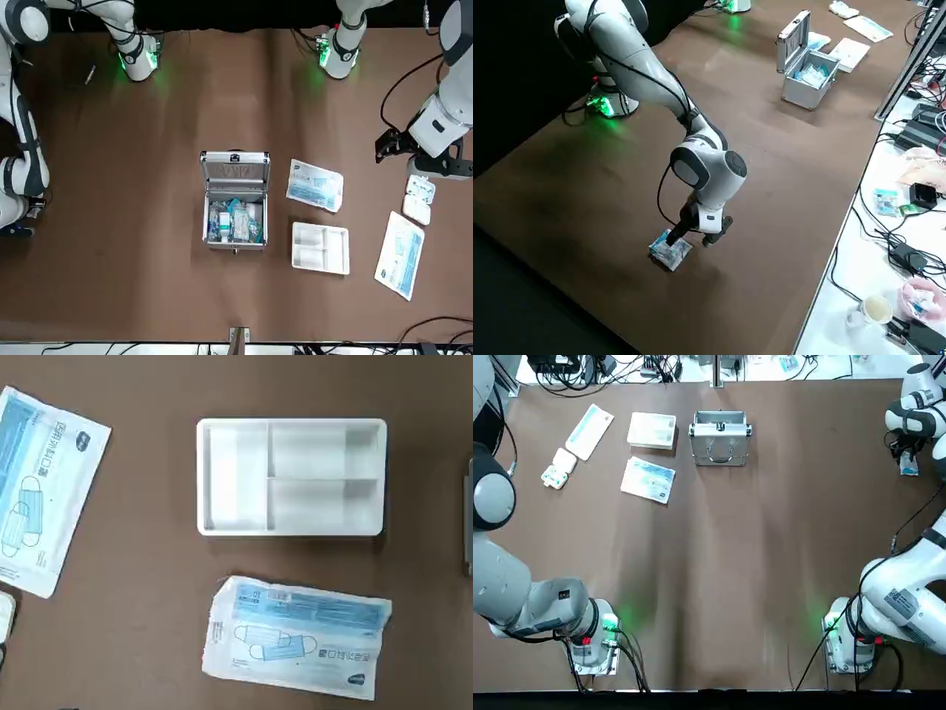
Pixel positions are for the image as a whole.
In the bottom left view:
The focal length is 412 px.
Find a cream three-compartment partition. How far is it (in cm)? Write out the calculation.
Position in the image: (236, 476)
Edge pixels: (196, 476), (385, 478)
Size in the image = √((385 - 196)² + (478 - 476)²) = 189 px
Actual size ≈ 23.9 cm
Depth = focal length × actual size / size in the image = 412 × 23.9 / 189 = 52.1 cm
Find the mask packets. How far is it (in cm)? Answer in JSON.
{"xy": [297, 637], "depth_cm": 55.9}
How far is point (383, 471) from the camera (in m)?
0.516
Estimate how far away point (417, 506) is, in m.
0.550
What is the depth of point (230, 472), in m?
0.545
